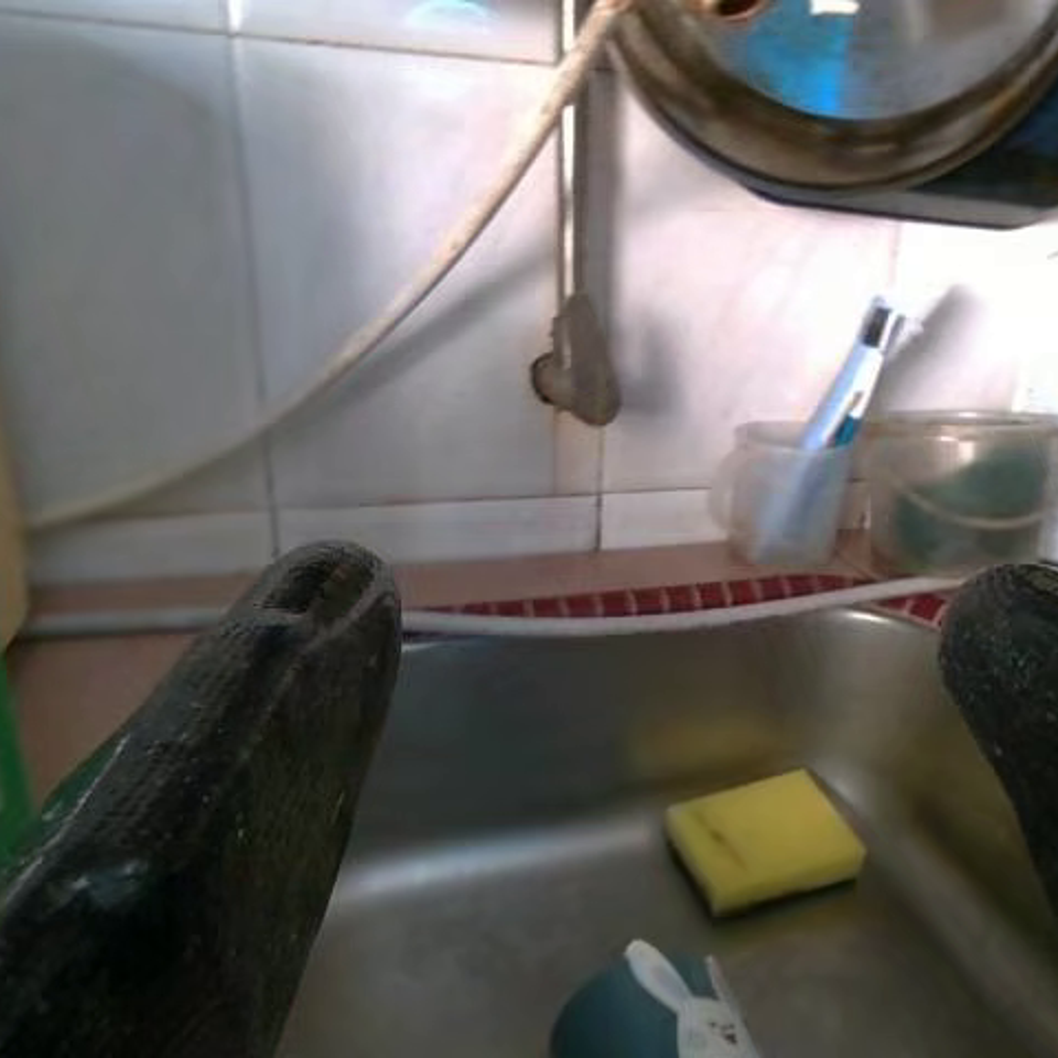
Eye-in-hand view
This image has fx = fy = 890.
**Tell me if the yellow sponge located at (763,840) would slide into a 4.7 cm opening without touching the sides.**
No

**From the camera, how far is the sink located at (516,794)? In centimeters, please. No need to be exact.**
49 cm

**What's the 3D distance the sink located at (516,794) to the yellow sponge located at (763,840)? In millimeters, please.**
143 mm

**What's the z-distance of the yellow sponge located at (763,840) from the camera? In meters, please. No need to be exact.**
0.50 m

